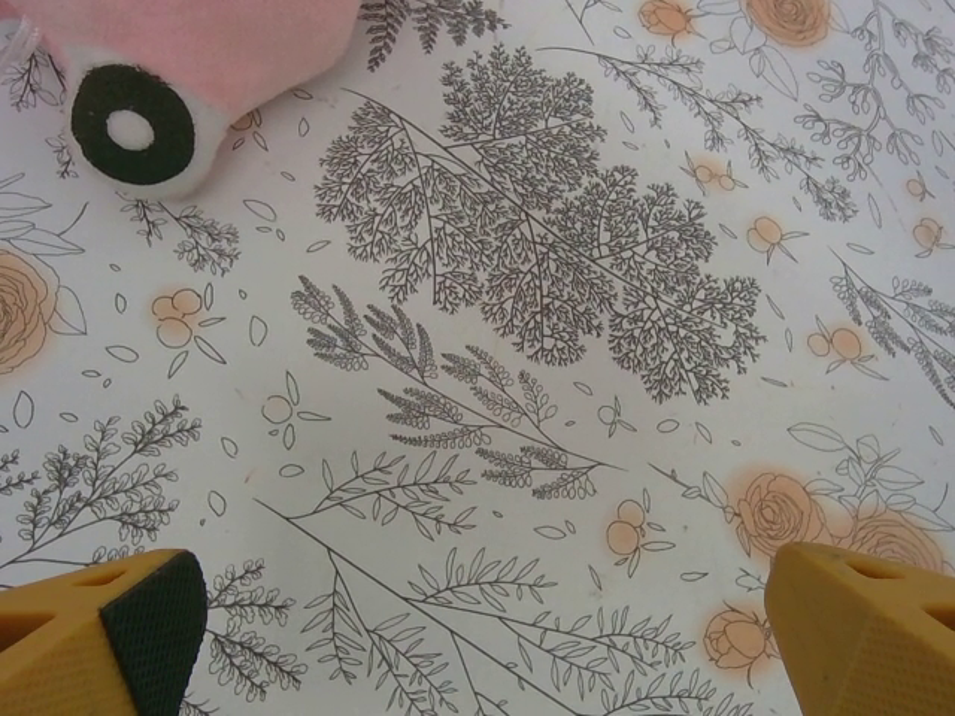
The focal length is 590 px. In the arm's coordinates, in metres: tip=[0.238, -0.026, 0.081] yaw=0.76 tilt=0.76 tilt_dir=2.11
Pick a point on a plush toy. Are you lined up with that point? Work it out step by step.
Plush toy: pixel (164, 73)
Spot straight below the gripper: (431, 560)
Gap right in the picture ≈ -0.072 m
Gap up in the picture ≈ 0.116 m
Picture right, in the arm's axes = (cos(yaw), sin(yaw)) = (cos(0.76), sin(0.76)) = (0.725, 0.689)
Picture up, in the arm's axes = (-sin(yaw), cos(yaw)) = (-0.689, 0.725)
Move = gap right * picture right + gap up * picture up = -0.072 * (0.725, 0.689) + 0.116 * (-0.689, 0.725) = (-0.132, 0.034) m
Goal = tip + move = (0.238, -0.026) + (-0.132, 0.034) = (0.106, 0.008) m
Length of the move = sqrt((-0.132)^2 + 0.034^2) = 0.136 m
Lined up (within 0.02 m)? 0.136 >= 0.02, so no
